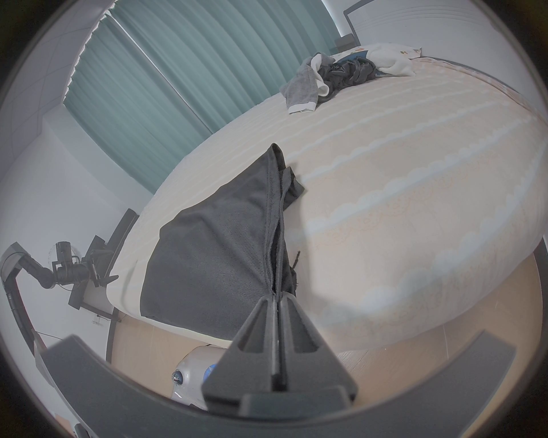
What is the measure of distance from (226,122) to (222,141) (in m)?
1.103

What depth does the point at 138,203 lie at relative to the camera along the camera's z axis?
1863 millimetres

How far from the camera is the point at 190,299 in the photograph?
5.48 inches

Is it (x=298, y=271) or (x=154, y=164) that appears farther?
(x=154, y=164)

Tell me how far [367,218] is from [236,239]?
12.5 centimetres

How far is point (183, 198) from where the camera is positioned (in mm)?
424

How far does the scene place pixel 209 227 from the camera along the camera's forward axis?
0.187 meters

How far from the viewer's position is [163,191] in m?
0.782

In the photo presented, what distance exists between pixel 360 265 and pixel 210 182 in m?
0.375

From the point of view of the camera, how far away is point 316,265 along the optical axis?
11.3cm

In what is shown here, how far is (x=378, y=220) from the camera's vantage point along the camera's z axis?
105mm

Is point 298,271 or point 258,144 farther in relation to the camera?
point 258,144

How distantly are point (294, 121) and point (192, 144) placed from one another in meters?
1.809

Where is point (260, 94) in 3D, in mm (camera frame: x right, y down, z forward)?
(-131, -1272, 1228)

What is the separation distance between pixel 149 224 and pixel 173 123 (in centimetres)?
157.4

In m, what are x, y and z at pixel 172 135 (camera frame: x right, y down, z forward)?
(-1.258, -1.039, 1.473)

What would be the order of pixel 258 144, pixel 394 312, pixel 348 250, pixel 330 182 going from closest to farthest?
pixel 394 312 < pixel 348 250 < pixel 330 182 < pixel 258 144

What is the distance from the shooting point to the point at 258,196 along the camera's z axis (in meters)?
0.174

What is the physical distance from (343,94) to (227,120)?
1.522 metres

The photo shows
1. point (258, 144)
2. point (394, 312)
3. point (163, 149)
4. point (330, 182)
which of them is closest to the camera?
point (394, 312)

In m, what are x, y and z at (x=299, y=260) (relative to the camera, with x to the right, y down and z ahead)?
(0.022, 0.035, 0.123)

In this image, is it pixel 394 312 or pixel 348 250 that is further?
pixel 348 250

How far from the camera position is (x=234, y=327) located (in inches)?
4.09
